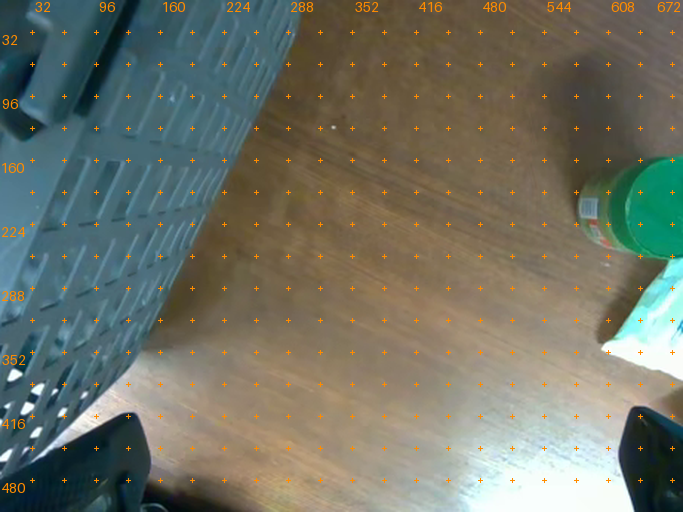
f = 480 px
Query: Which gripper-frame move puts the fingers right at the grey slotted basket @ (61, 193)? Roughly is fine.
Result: Move 103 mm to the left, 27 mm up and 76 mm forward.
